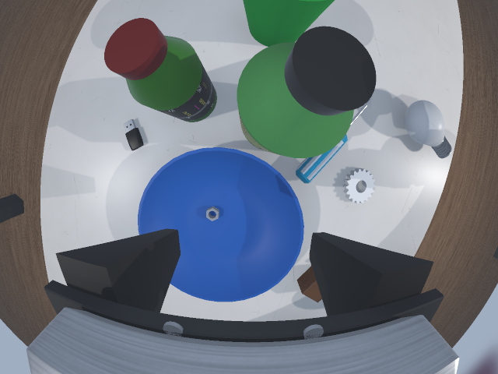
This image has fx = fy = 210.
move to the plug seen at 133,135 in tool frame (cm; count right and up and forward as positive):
-12.3, 6.8, 10.6
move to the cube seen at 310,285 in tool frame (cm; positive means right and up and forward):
7.4, -10.3, 9.0
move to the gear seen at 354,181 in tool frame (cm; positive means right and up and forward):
12.1, 1.6, 11.0
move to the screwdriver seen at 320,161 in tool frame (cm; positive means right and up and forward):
7.4, 3.7, 9.9
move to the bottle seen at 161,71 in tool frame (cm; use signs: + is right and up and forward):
-4.3, 9.2, 0.0
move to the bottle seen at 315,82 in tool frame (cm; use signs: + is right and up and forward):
2.2, 7.2, -4.0
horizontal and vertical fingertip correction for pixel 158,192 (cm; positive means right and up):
-8.8, 0.8
